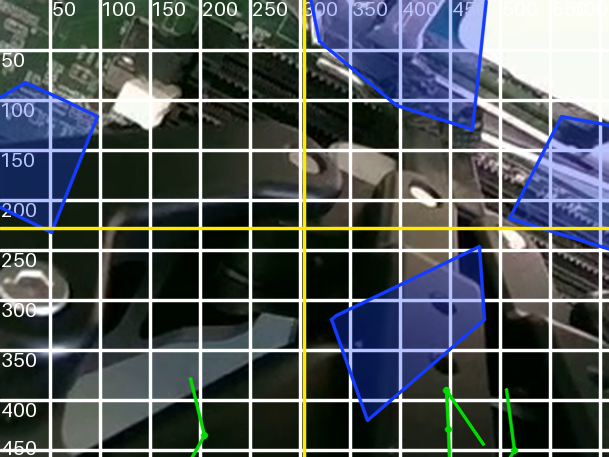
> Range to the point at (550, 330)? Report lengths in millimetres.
It's about 97 millimetres away.
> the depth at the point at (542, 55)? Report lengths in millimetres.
Estimated at 140 millimetres.
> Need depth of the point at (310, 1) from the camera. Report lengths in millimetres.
Around 145 millimetres.
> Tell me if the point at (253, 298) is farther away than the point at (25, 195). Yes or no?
yes
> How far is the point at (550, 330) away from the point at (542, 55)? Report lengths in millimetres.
Somewhere around 62 millimetres.
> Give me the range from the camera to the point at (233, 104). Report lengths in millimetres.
Depth: 155 millimetres.
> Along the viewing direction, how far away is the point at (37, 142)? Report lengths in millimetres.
Looks like 90 millimetres.
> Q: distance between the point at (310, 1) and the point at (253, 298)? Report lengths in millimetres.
Roughly 63 millimetres in a straight line.
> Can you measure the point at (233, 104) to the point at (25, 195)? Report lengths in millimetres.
My estimate is 77 millimetres.
